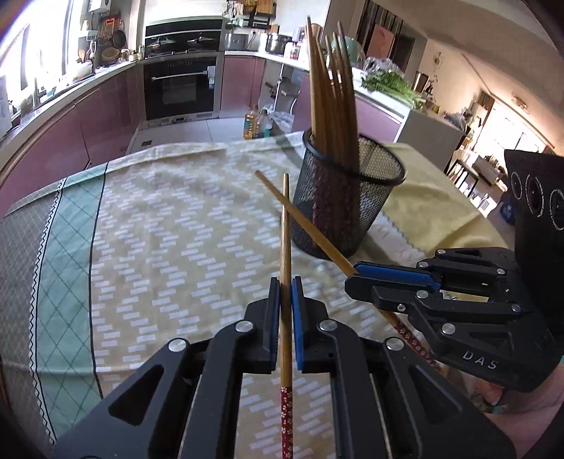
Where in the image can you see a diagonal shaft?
[303, 219]

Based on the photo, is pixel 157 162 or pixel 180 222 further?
pixel 157 162

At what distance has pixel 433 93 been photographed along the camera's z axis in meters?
3.272

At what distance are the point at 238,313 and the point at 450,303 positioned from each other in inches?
5.62

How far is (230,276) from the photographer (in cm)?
17.4

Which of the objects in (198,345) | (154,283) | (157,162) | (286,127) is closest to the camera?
(198,345)

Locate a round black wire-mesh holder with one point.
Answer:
(347, 208)

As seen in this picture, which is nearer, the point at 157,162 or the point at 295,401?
the point at 295,401

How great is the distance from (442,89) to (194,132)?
5.259m

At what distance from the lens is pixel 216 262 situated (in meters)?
0.181

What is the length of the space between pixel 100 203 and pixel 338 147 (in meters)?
0.275

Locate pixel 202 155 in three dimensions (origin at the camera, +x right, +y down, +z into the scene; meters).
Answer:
(-0.113, -0.100, 0.274)

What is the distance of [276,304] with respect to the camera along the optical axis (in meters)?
0.097

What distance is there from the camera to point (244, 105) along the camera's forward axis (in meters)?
2.155

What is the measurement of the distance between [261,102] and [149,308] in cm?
217.4

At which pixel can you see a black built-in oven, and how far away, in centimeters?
(180, 88), 169.2 centimeters

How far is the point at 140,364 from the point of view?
0.350 feet

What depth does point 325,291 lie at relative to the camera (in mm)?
179

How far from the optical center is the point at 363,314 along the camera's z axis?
169 mm

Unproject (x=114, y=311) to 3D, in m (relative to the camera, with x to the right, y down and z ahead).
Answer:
(-0.138, 0.067, 0.126)
